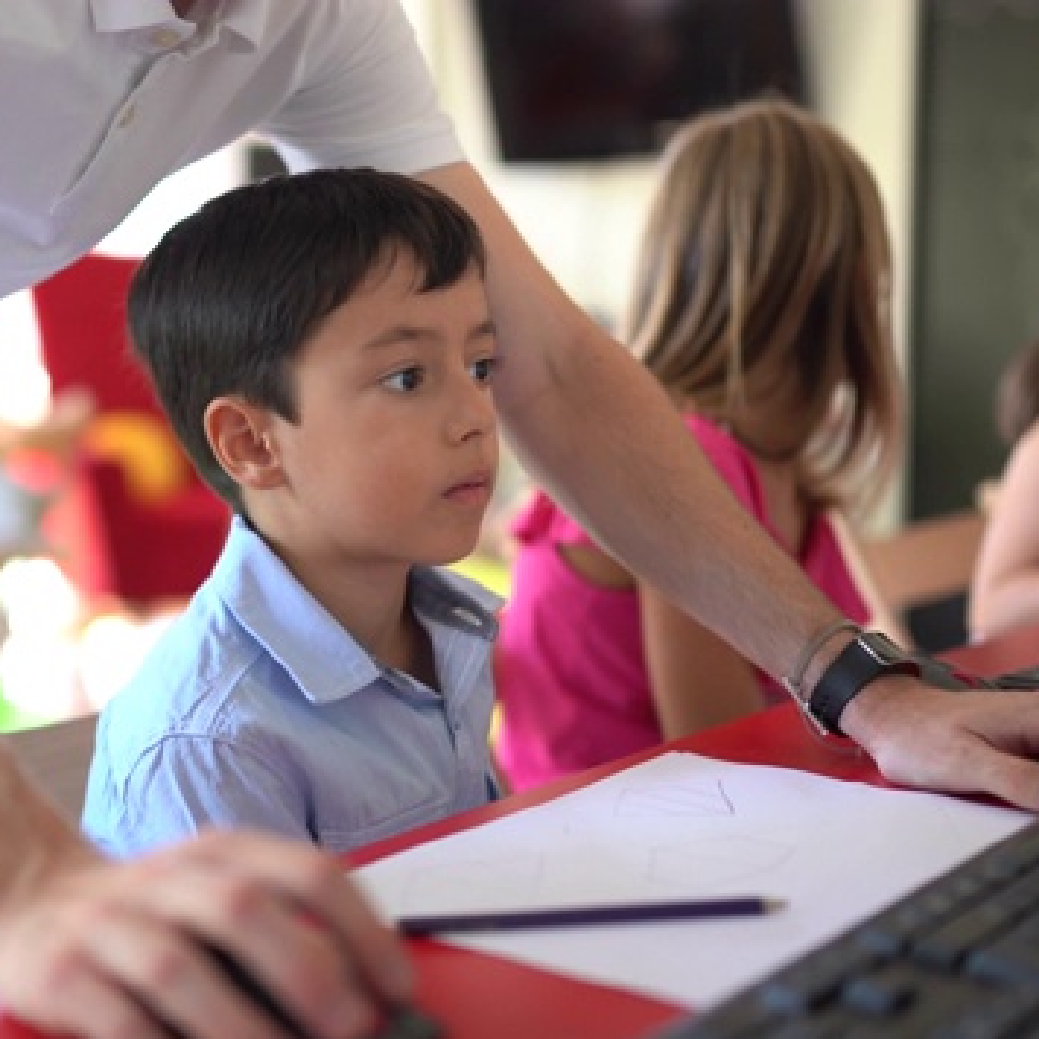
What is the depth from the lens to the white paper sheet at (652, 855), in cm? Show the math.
Opposite edges: (357, 872), (1027, 817)
True size parallel to the image plane ≈ 27.4 cm
Size in the image = √((1027 − 357)² + (872 − 817)²) = 672 px
Focal length ≈ 1800 px
Depth = focal length × true size ÷ size in the image = 1800 × 27.4 ÷ 672 = 73.4 cm
